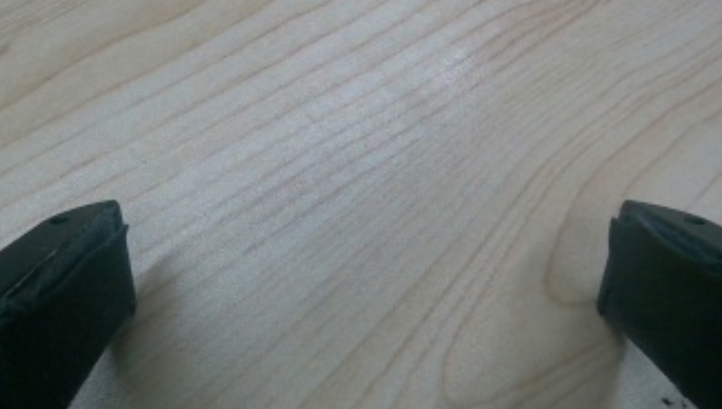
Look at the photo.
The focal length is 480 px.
| depth at the point at (341, 250) | 0.10 meters |
| lens-to-point at (529, 158) distance | 0.11 meters |
| the point at (412, 396) range from camera | 0.09 meters |
| distance camera to the point at (669, 265) | 0.07 meters |
| line length the point at (221, 7) to the point at (412, 396) | 0.11 meters |
